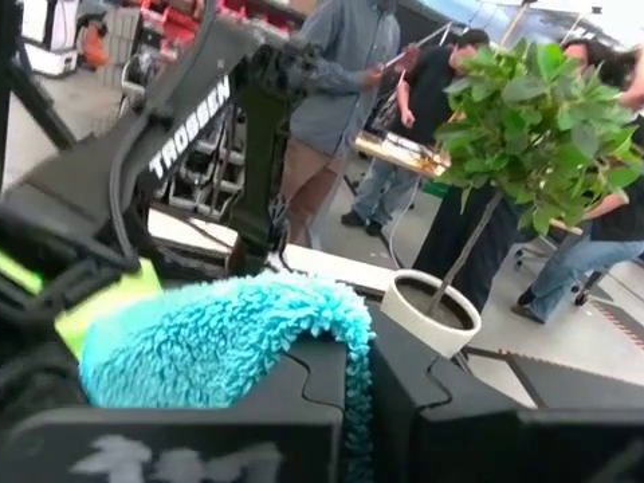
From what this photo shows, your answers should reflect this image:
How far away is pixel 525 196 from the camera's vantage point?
49.0 cm

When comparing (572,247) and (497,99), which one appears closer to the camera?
(497,99)

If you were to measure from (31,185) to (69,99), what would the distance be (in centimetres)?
331.9

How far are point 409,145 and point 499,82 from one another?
2080 millimetres

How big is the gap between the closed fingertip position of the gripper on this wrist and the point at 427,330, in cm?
45.0

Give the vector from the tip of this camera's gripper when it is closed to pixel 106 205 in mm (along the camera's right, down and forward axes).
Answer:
(-133, -40, 141)

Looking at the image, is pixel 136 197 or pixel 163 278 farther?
pixel 163 278

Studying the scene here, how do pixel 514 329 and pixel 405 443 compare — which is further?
pixel 514 329

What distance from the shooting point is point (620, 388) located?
2.74 m

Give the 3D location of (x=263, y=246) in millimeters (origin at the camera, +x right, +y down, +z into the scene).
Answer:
(-85, 7, 631)

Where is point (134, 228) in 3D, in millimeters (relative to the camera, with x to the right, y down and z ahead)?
(-121, -8, 274)

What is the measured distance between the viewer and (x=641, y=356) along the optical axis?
3291mm

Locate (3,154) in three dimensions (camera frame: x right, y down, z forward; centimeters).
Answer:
(-37.8, -10.3, 49.4)

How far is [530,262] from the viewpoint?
3.74 m

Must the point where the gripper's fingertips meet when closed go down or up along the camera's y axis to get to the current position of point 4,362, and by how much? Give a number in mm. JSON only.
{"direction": "down", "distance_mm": 43}

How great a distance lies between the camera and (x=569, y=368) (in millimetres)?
2698

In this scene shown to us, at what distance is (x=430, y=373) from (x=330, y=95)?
4.978 ft

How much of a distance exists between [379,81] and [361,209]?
1782 millimetres

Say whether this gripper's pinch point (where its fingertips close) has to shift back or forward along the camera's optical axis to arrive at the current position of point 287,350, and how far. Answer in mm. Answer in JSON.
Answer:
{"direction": "back", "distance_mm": 33}

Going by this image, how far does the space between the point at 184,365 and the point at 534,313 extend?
3.44 m

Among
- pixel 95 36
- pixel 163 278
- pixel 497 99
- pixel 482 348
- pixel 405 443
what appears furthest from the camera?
pixel 95 36

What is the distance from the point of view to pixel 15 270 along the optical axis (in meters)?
0.24

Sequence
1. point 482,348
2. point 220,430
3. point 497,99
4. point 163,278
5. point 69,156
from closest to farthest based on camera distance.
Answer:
point 220,430 → point 69,156 → point 497,99 → point 163,278 → point 482,348

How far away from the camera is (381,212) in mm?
3215

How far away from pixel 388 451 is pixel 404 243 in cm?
322.7

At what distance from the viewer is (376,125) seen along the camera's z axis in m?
2.47

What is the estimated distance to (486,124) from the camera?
0.48m
